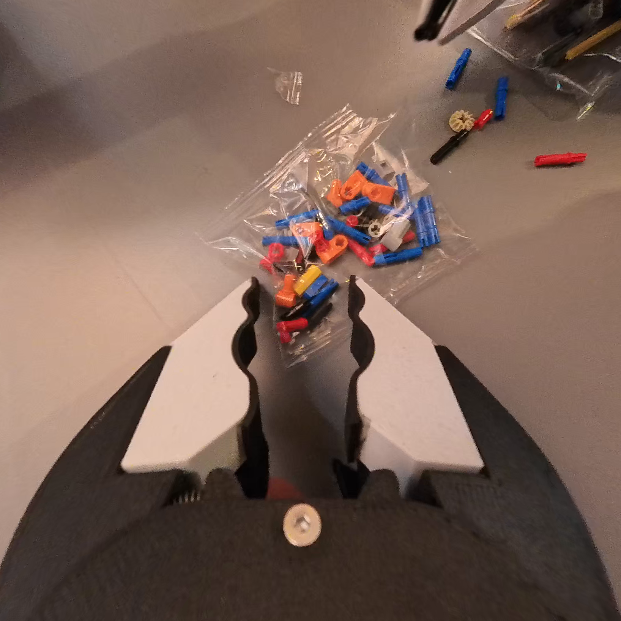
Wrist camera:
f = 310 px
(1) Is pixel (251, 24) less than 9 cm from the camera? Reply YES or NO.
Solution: NO.
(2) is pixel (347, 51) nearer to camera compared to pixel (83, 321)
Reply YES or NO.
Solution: NO.
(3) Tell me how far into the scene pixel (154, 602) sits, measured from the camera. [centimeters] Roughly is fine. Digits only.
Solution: 4
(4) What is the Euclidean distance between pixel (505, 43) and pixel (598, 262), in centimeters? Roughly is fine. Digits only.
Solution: 14
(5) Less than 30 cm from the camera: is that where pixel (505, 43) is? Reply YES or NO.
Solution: YES.
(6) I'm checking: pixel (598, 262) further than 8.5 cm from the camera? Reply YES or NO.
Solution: YES.
